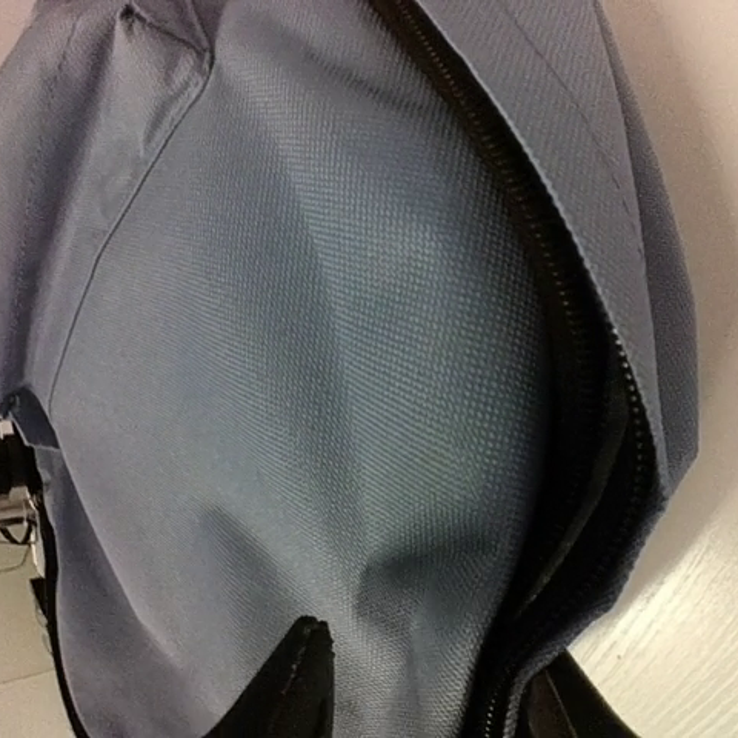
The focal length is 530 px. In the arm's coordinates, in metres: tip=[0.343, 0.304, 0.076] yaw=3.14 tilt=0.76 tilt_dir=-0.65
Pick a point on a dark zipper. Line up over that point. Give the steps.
Dark zipper: pixel (566, 569)
Spot straight below the gripper: (461, 617)
Offset right in the picture ≈ 0.020 m
Offset up in the picture ≈ 0.013 m
Picture right, in the arm's axes = (cos(yaw), sin(yaw)) = (cos(3.14), sin(3.14)) = (-1.000, 0.002)
Picture up, in the arm's axes = (-sin(yaw), cos(yaw)) = (-0.002, -1.000)
Move = offset right × picture right + offset up × picture up = 0.020 × (-1.000, 0.002) + 0.013 × (-0.002, -1.000) = (-0.020, -0.013) m
Goal = tip + move = (0.343, 0.304) + (-0.020, -0.013) = (0.323, 0.291) m
Length of the move = √((-0.020)² + (-0.013)²) = 0.024 m
Lined up already (within 0.02 m)? 0.024 ≥ 0.02, so no
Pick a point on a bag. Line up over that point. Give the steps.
Bag: pixel (328, 322)
Spot straight below the gripper: (461, 617)
Offset right in the picture ≈ -0.039 m
Offset up in the picture ≈ 0.062 m
Picture right, in the arm's axes = (cos(yaw), sin(yaw)) = (cos(3.14), sin(3.14)) = (-1.000, 0.002)
Picture up, in the arm's axes = (-sin(yaw), cos(yaw)) = (-0.002, -1.000)
Move = offset right × picture right + offset up × picture up = -0.039 × (-1.000, 0.002) + 0.062 × (-0.002, -1.000) = (0.039, -0.062) m
Goal = tip + move = (0.343, 0.304) + (0.039, -0.062) = (0.382, 0.242) m
Length of the move = √(0.039² + (-0.062)²) = 0.073 m
Lined up already (within 0.02 m)? 0.073 ≥ 0.02, so no
